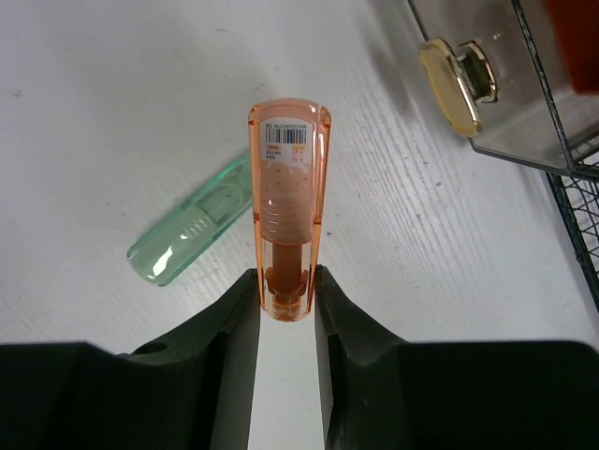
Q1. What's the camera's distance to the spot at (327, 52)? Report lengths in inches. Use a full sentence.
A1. Seen from the camera, the spot at (327, 52) lies at a depth of 6.7 inches.

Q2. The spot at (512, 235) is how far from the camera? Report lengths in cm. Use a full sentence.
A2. The depth of the spot at (512, 235) is 20.3 centimetres.

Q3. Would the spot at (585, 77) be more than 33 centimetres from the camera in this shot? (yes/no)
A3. no

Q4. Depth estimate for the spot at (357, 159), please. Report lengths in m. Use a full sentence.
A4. The spot at (357, 159) sits 0.186 metres from the camera.

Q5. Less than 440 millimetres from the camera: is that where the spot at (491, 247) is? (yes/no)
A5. yes

